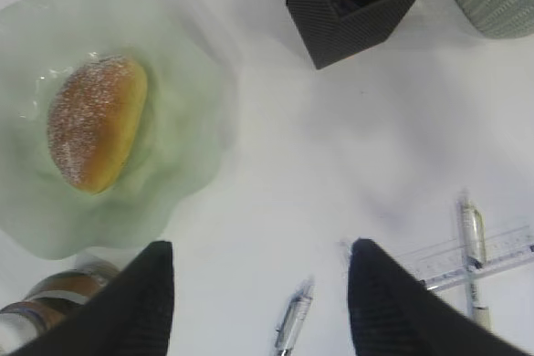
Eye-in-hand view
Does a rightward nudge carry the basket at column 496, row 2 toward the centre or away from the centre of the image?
away from the centre

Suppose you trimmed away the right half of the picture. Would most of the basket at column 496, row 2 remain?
no

